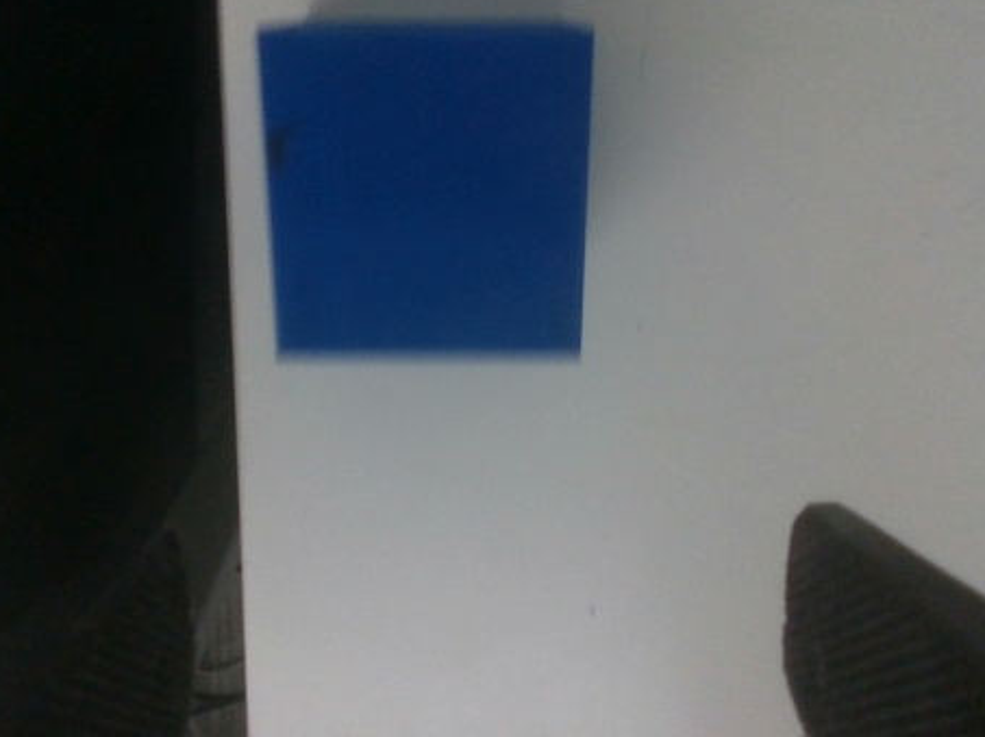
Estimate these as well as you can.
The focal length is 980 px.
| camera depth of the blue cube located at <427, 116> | 0.145 m |
